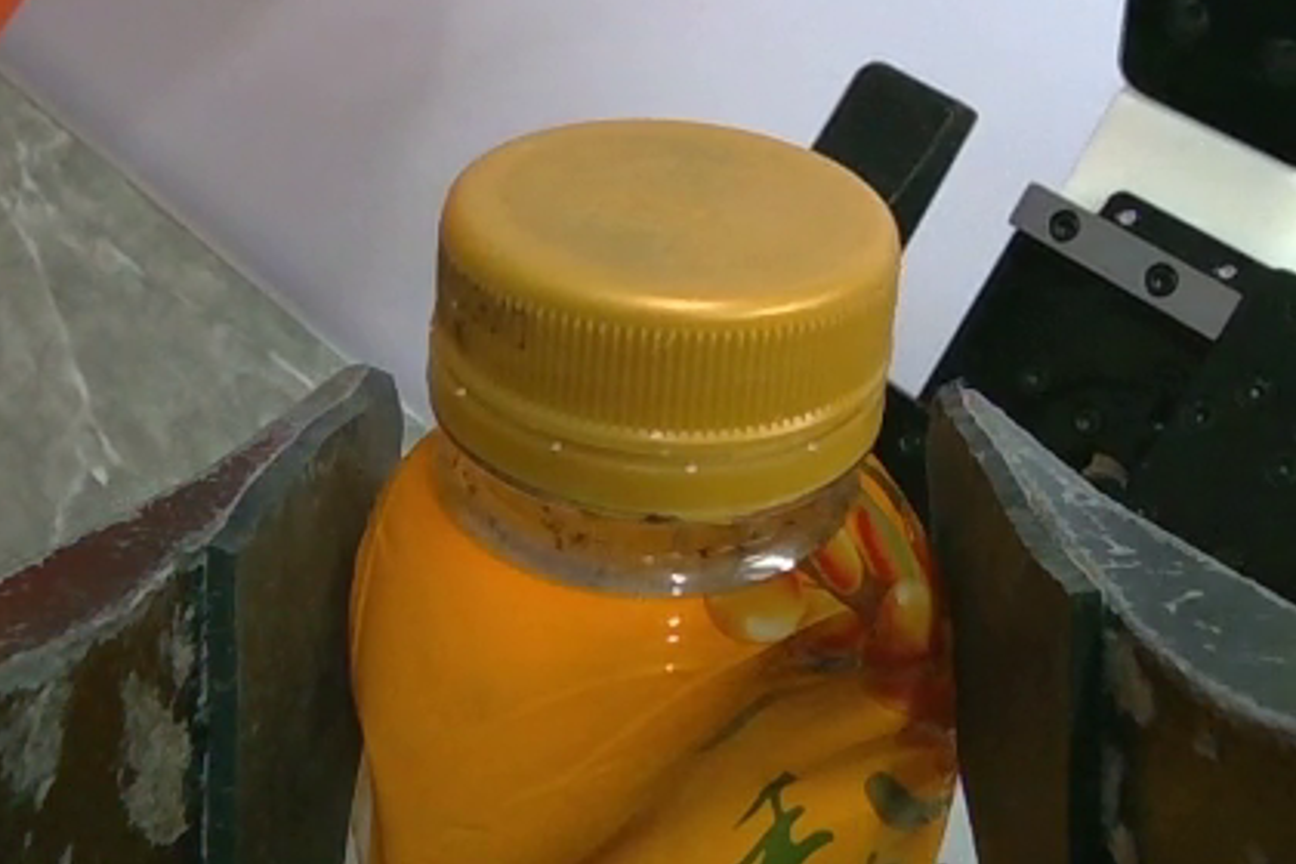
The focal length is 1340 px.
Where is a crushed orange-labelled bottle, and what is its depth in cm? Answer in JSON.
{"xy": [649, 609], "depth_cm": 10.2}
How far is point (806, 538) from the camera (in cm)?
11.0
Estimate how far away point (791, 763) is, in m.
0.109
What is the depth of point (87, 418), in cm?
62.6
